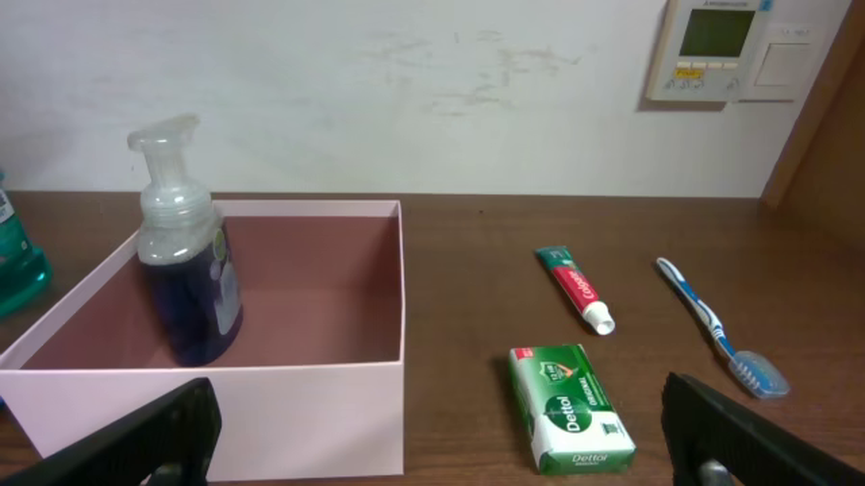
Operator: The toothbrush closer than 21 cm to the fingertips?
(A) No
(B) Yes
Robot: A
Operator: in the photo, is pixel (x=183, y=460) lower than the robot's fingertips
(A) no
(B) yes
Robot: B
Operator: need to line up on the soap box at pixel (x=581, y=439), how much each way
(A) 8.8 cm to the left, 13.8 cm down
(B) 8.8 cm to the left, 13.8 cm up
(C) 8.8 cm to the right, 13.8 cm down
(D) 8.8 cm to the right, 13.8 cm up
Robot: C
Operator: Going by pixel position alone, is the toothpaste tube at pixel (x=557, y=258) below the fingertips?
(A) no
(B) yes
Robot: A
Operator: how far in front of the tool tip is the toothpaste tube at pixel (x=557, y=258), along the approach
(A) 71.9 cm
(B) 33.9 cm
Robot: B
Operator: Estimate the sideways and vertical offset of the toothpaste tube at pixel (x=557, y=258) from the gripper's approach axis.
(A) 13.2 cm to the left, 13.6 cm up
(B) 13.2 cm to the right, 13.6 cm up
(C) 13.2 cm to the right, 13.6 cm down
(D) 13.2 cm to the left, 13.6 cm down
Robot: C
